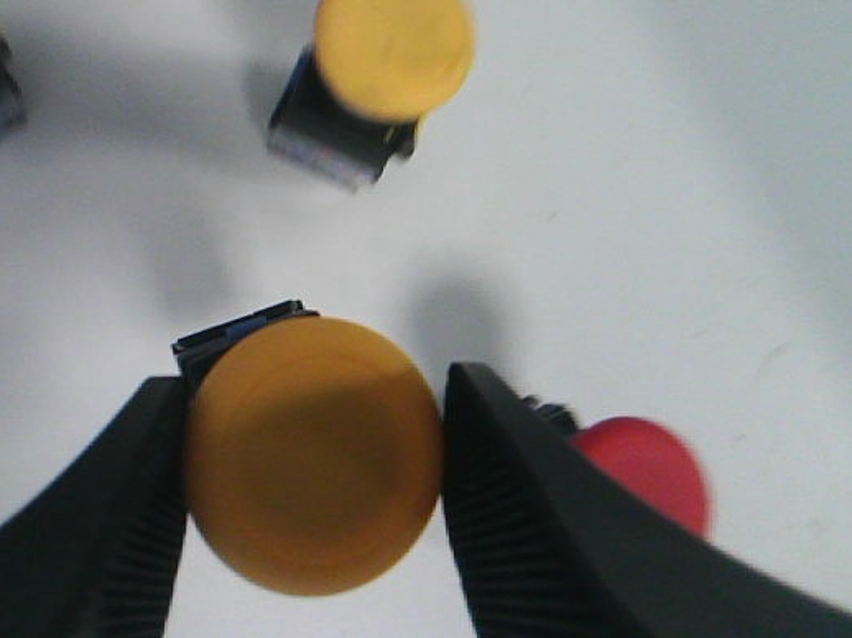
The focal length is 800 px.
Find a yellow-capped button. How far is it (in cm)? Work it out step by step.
Location: (310, 453)
Opposite edges: (183, 457), (439, 439)
Apparent size = √((439 − 183)² + (457 − 439)²) = 257 px
Real size ≈ 3.5 cm
Distance from the camera = focal length × real size / apparent size = 800 × 3.5 / 257 = 10.9 cm
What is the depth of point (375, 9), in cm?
19.8
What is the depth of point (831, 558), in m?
0.284
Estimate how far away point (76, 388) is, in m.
0.243
